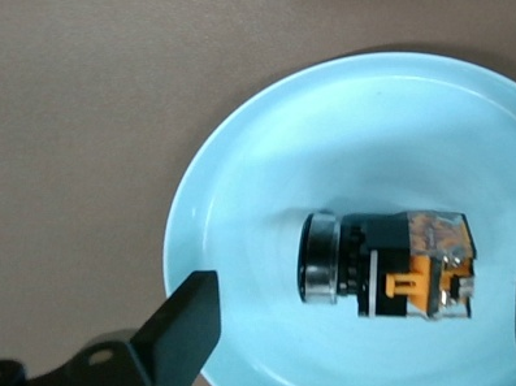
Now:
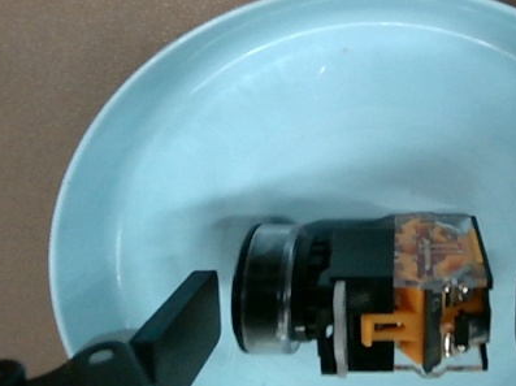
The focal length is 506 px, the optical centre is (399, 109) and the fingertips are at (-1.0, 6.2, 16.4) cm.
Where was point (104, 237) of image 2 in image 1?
[199, 222]
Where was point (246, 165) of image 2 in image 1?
[302, 172]
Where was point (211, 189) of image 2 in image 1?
[276, 189]
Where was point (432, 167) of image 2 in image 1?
[435, 177]
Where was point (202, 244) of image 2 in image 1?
[267, 229]
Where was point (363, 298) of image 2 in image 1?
[389, 261]
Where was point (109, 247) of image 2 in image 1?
[200, 232]
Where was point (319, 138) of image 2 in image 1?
[356, 154]
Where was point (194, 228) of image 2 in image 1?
[262, 216]
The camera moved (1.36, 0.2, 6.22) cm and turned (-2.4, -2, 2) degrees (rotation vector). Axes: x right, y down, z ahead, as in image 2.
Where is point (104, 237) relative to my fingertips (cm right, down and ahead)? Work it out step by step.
Same point in image 1: (199, 222)
Lens distortion: small
Corrected for the turn = (199, 222) rotated by (2.4, 2, -2) degrees = (224, 205)
Disparity in x = 224 - 104 = 120 px
Pixels from centre = 224 - 399 = -175 px
Depth = (focal length · move right - pixels from centre · move ahead) / disparity = (506 · 1.36 - (-175) · 6.22) / 120 = (688.16 - (-1088.5)) / 120 = 1776.66 / 120 = 14.8 cm
Right of the camera = (x - centre x) · depth / focal length = (104 - 399) · 14.8 / 506 = -8.6 cm
Down from the camera = (y - centre y) · depth / focal length = (237 - 109) · 14.8 / 506 = 3.7 cm
From the fingertips = (right, down, depth) - fingertips = (-8.6, 3.7, 14.8) - (-1.0, 6.2, 16.4) = (-7.6, -2.5, -1.6) cm
Would the fingertips close on that exact spot? no
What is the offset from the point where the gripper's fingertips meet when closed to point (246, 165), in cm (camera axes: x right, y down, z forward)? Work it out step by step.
Same point in image 1: (302, 172)
Lens distortion: small
Corrected for the turn = (302, 172) rotated by (2.4, 2, -2) degrees = (322, 153)
Disparity in x = 322 - 246 = 76 px
Pixels from centre = 322 - 399 = -77 px
Depth = (focal length · move right - pixels from centre · move ahead) / disparity = (506 · 1.36 - (-77) · 6.22) / 76 = (688.16 - (-478.94)) / 76 = 1167.1 / 76 = 15.4 cm
Right of the camera = (x - centre x) · depth / focal length = (246 - 399) · 15.4 / 506 = -4.7 cm
Down from the camera = (y - centre y) · depth / focal length = (165 - 109) · 15.4 / 506 = 1.7 cm
From the fingertips = (right, down, depth) - fingertips = (-4.7, 1.7, 15.4) - (-1.0, 6.2, 16.4) = (-3.7, -4.5, -1.0) cm
Would the fingertips close on that exact spot? no
